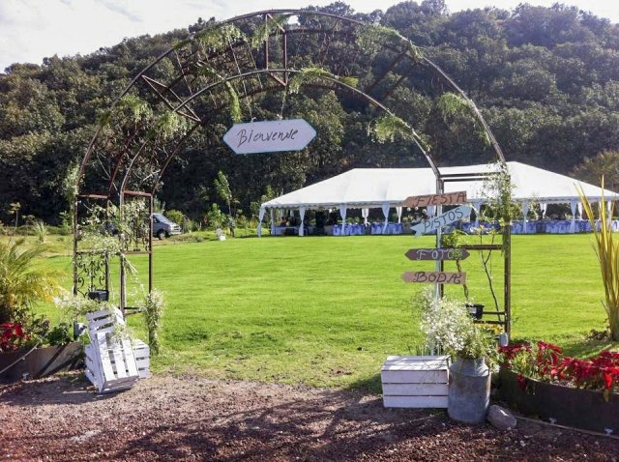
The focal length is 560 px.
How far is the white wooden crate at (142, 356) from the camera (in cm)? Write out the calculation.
Endpoints: (139, 339), (145, 378)
Real size ≈ 38.3 cm
Size in pixels = √((145 - 139)² + (378 - 339)²) = 39 px
Distance = focal length · real size / size in pixels = 560 · 38.3 / 39 = 549.9 cm
